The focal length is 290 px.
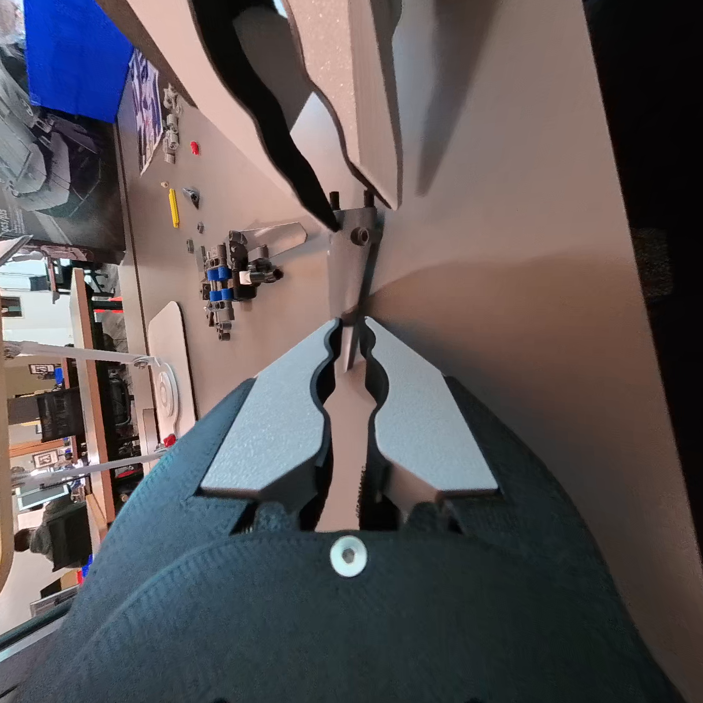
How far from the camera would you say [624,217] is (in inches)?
3.28

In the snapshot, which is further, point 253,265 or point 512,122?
point 253,265

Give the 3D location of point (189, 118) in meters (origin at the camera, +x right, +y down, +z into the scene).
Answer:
(-0.158, -0.228, 0.289)

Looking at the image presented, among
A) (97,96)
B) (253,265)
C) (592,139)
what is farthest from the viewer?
(97,96)

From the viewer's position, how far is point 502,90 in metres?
0.10

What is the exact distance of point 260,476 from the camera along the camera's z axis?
2.58 inches

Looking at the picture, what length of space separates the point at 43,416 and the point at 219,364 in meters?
3.56

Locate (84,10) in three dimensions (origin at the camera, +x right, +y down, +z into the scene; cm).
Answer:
(-31.2, -39.8, 34.4)

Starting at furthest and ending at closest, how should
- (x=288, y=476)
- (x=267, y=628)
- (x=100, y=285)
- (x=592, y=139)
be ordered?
(x=100, y=285)
(x=592, y=139)
(x=288, y=476)
(x=267, y=628)

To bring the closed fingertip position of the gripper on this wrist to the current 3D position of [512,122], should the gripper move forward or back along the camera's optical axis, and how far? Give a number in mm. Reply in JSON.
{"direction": "back", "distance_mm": 51}

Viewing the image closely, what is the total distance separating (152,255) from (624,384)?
52.1 cm

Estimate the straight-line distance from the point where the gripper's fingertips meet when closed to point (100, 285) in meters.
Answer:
6.29

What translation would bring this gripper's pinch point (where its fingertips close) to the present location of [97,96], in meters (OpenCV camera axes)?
(-0.398, -0.385, 0.312)

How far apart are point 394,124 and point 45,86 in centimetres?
64.8

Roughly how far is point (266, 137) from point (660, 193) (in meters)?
0.12

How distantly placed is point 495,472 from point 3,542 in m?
0.37

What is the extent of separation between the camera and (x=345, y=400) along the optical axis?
0.554 ft

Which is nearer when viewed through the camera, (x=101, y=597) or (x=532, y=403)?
(x=101, y=597)

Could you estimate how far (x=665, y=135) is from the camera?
0.08m

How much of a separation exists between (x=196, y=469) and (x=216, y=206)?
26.7 cm

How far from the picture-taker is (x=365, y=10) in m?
0.07

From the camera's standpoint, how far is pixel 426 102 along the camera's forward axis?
0.12 meters

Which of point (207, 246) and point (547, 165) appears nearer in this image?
point (547, 165)

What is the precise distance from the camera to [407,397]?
8.7cm

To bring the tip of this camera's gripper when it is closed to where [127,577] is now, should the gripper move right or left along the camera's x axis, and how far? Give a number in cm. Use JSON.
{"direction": "left", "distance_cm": 3.8}

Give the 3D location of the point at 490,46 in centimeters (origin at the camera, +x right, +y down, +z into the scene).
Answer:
(4.8, -10.6, 10.3)

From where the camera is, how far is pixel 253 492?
6.3 cm
